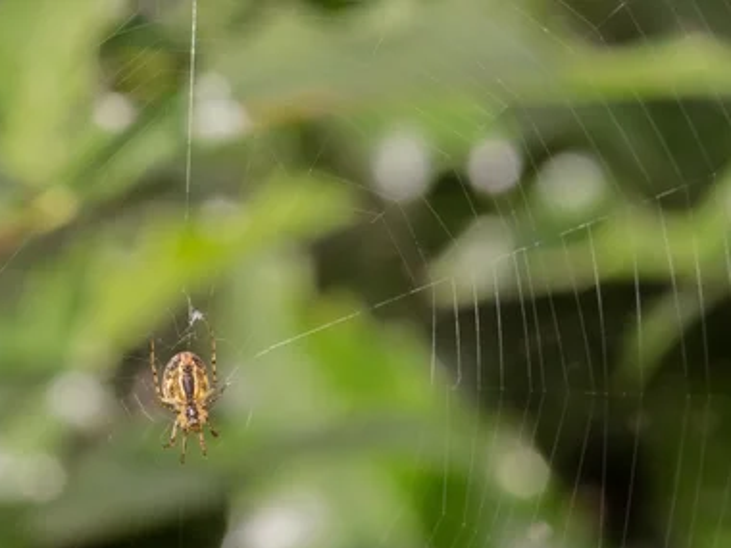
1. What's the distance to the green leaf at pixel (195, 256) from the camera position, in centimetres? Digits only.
24.7
